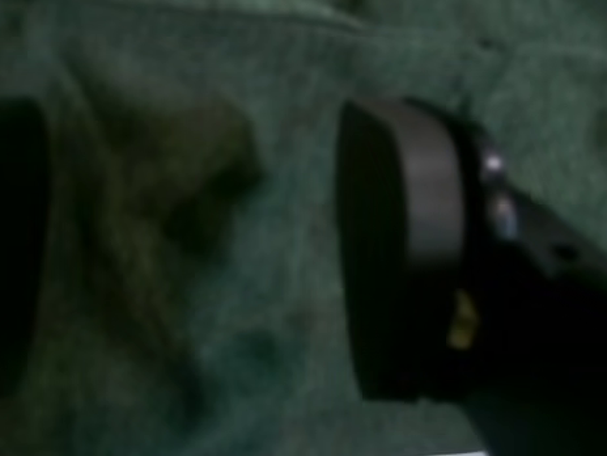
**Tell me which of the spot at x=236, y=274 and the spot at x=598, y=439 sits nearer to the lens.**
The spot at x=598, y=439

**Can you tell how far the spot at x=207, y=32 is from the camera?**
12.0 cm

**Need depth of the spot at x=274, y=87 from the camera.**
12.8 cm

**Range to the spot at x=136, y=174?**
12.4 cm

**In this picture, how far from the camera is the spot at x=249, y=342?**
13.7 cm

